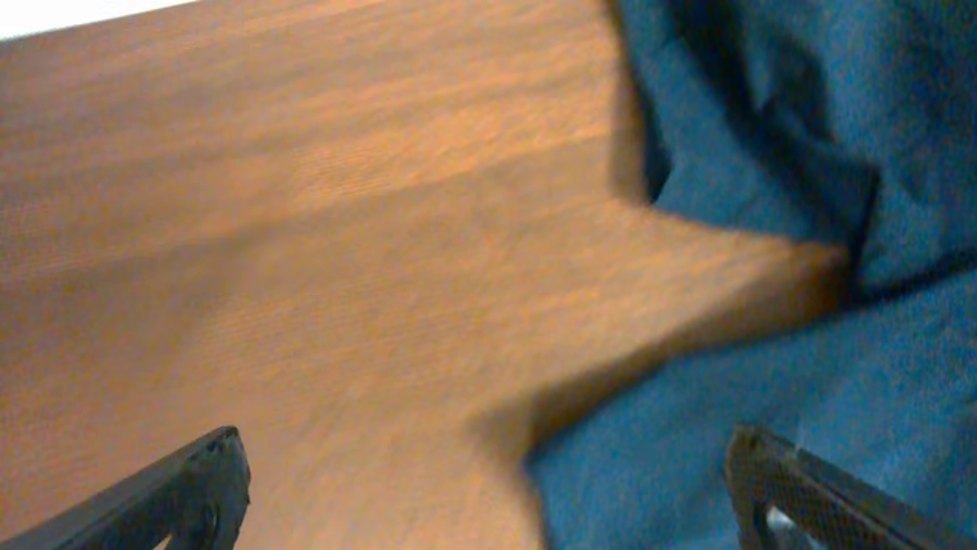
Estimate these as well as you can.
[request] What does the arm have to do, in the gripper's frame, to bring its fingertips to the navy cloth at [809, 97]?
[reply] 0.163 m to the right, then 0.044 m up, then 0.193 m forward
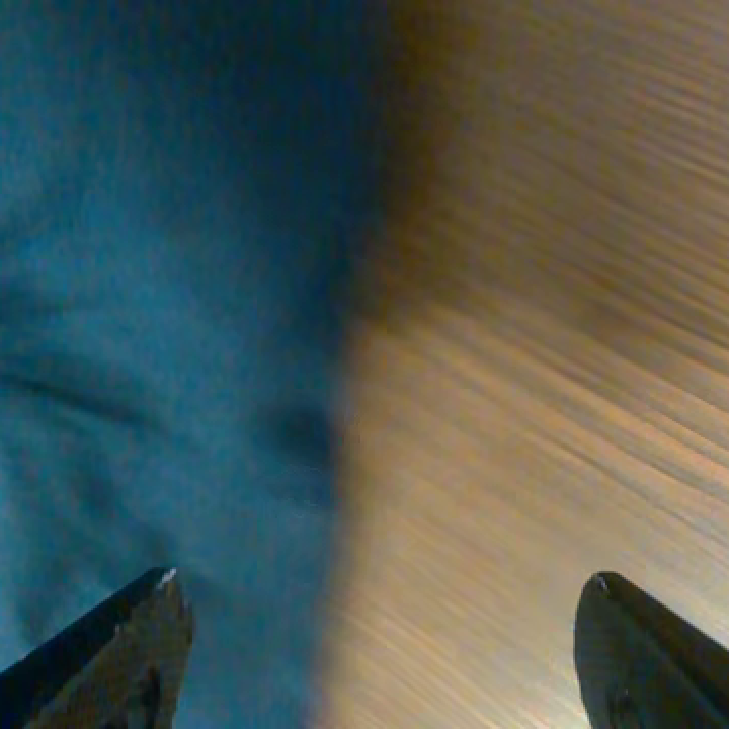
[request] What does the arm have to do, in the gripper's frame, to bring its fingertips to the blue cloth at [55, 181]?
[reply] 0.084 m to the left, then 0.044 m up, then 0.100 m forward
